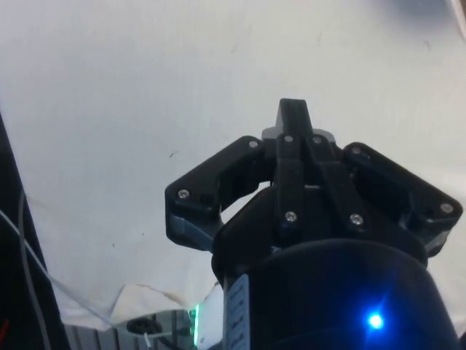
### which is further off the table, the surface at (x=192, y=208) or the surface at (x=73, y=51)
the surface at (x=192, y=208)

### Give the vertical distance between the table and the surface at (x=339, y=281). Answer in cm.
45.1 cm

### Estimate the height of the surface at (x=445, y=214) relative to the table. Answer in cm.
40.8 cm

